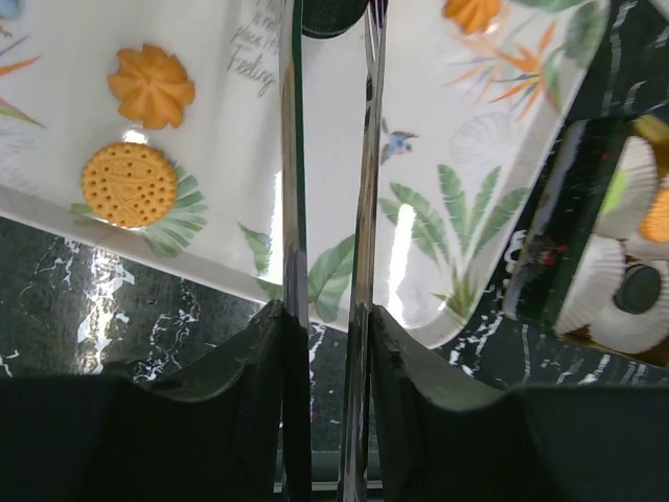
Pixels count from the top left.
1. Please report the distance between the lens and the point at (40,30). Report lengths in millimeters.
204mm
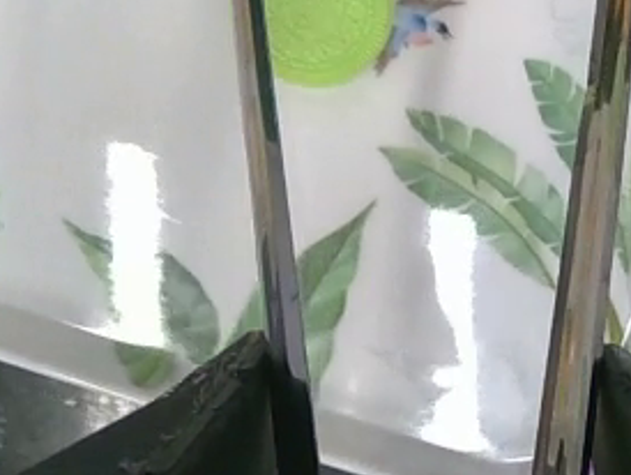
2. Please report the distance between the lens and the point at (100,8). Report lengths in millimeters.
272mm
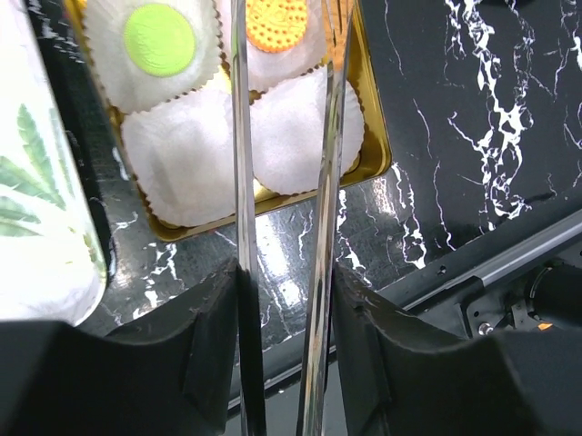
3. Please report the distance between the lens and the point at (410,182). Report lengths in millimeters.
315mm
